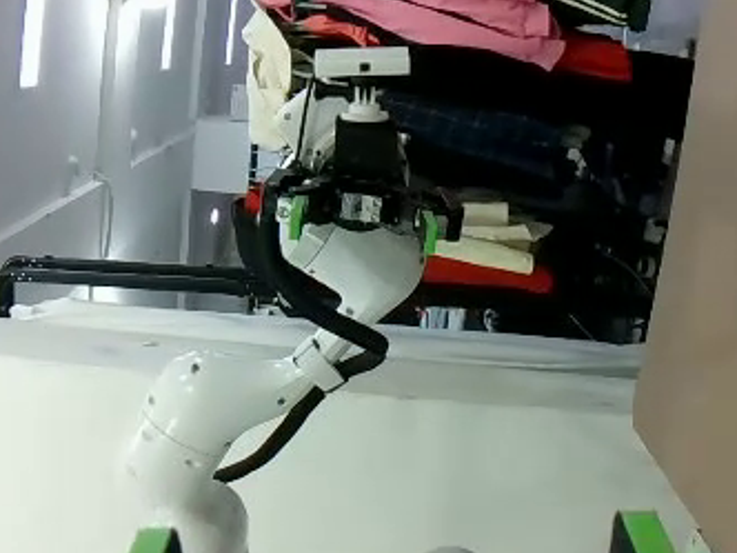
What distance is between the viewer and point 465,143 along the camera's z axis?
1836mm

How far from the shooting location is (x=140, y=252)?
4796mm

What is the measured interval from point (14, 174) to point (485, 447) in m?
2.151

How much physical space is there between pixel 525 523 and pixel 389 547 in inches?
14.41

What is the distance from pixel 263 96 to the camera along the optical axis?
1.900m

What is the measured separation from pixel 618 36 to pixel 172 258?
369.9 cm

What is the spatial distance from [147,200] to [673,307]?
428.7 centimetres

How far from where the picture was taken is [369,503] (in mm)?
2019

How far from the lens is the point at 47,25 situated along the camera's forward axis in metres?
3.114

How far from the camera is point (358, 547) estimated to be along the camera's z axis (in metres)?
2.054

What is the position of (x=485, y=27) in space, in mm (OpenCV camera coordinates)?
(250, -540, 1682)

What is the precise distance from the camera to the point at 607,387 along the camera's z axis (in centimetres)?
209.8

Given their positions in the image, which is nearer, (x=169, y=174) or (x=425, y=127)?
(x=425, y=127)

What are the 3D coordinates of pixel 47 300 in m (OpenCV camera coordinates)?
(-1.057, 0.074, 2.516)

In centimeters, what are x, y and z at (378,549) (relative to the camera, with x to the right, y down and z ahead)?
(2.5, 72.3, 205.5)

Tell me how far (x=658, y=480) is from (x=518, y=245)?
2.438 feet

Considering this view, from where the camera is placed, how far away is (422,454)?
78.10 inches

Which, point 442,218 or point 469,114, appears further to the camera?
point 469,114

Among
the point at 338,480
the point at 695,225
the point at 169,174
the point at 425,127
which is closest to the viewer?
the point at 695,225

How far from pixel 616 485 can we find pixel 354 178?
65.54 inches

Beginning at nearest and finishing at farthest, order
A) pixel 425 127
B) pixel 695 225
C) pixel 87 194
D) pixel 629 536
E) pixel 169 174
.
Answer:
1. pixel 629 536
2. pixel 695 225
3. pixel 425 127
4. pixel 87 194
5. pixel 169 174

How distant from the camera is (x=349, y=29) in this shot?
1748 millimetres

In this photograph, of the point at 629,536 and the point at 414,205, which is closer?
the point at 629,536
